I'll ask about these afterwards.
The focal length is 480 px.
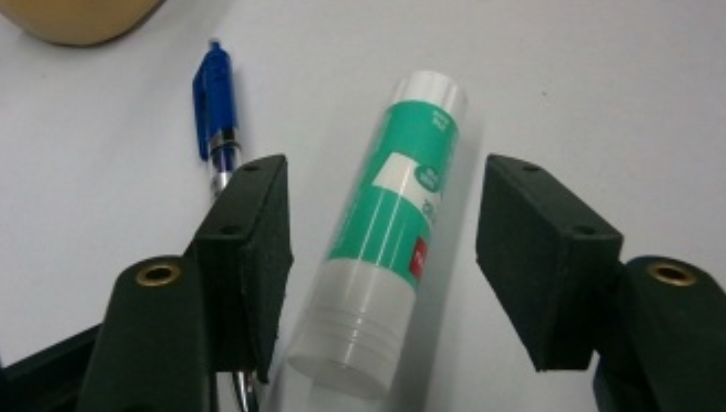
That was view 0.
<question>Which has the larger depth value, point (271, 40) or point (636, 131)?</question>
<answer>Point (271, 40).</answer>
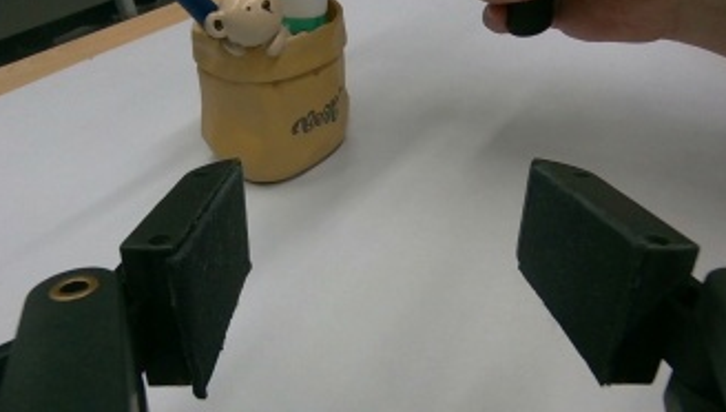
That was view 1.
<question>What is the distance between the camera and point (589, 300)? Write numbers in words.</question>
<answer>Nine centimetres.</answer>
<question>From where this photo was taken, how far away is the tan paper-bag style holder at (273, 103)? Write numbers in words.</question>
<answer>Twenty-three centimetres.</answer>
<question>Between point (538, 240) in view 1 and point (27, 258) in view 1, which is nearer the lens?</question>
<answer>Point (538, 240) in view 1.</answer>
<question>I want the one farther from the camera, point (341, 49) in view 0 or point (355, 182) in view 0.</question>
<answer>Point (341, 49) in view 0.</answer>
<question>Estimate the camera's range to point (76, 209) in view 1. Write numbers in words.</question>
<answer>Twenty-five centimetres.</answer>
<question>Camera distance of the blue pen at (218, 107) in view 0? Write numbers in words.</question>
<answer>Seventeen centimetres.</answer>
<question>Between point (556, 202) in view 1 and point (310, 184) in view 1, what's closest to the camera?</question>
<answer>Point (556, 202) in view 1.</answer>
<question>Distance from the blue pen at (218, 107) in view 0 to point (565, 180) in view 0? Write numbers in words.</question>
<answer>Twelve centimetres.</answer>
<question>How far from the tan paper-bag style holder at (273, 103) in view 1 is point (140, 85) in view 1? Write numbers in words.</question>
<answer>Seventeen centimetres.</answer>
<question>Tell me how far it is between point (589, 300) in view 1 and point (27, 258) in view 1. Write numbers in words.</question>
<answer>Twenty-five centimetres.</answer>
